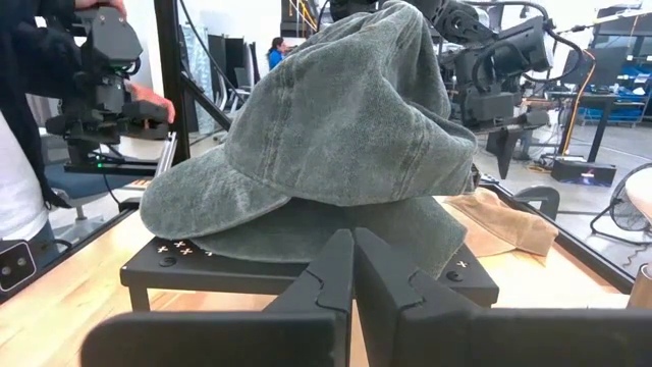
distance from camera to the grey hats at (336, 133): 5.9 inches.
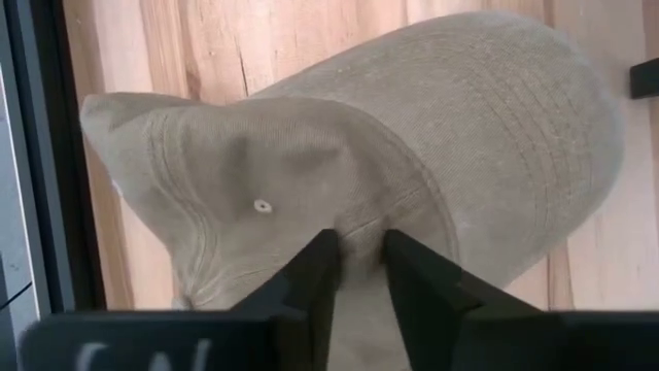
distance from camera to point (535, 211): 5.1 inches.
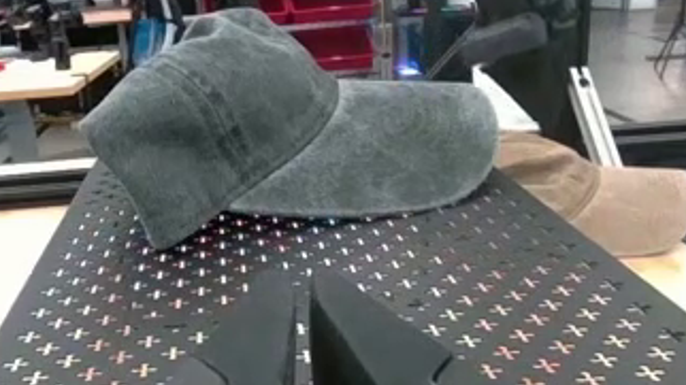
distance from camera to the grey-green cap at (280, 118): 12.2 inches.
